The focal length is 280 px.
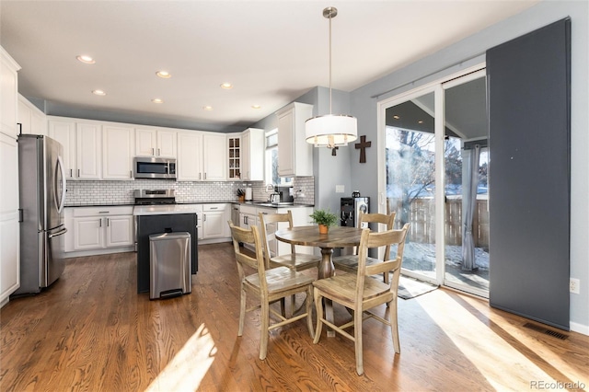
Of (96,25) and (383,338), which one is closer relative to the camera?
(383,338)

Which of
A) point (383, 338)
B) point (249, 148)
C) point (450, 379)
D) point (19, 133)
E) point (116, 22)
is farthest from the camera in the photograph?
point (249, 148)

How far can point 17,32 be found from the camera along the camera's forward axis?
270cm

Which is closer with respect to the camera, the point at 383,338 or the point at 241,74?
the point at 383,338

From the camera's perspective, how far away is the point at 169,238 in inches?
121

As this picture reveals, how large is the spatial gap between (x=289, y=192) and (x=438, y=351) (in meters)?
3.62

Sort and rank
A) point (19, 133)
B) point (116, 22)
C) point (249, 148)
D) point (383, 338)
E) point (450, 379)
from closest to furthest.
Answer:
point (450, 379) → point (383, 338) → point (116, 22) → point (19, 133) → point (249, 148)

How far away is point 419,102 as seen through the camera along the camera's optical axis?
3.58 meters

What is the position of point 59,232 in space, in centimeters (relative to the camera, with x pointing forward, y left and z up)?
(351, 291, -45)

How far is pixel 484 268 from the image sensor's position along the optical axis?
9.77 feet

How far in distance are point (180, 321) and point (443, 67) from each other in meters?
3.74

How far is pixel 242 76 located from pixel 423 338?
3.58m

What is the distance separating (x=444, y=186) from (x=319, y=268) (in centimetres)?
184

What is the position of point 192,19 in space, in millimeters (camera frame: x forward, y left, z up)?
(2533, 909, 1575)

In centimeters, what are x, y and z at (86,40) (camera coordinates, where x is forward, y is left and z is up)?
(285, 209, 156)

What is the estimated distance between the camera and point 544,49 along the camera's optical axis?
2.33m

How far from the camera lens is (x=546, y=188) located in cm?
233

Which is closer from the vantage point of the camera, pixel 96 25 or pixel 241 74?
pixel 96 25

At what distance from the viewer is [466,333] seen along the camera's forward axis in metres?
2.22

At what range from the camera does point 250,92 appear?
442 cm

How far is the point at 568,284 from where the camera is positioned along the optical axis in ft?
7.32

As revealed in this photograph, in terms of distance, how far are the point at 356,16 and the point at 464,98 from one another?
1536mm

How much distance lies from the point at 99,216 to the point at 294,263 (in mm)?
4147
